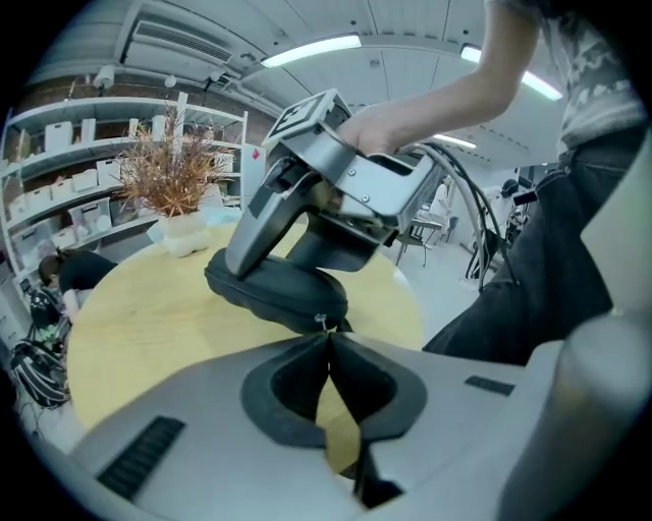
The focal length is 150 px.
point 370,256 z distance from camera = 155mm
camera range to point 223,299 = 163mm
point 347,153 ↔ point 370,256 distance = 99mm
point 243,168 farther than point 347,153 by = 1910mm
estimated depth of point 239,248 = 123mm
point 224,196 depth value = 1898mm
spatial distance point 239,248 to point 224,196 = 2438mm
point 286,277 depth estimate = 129mm
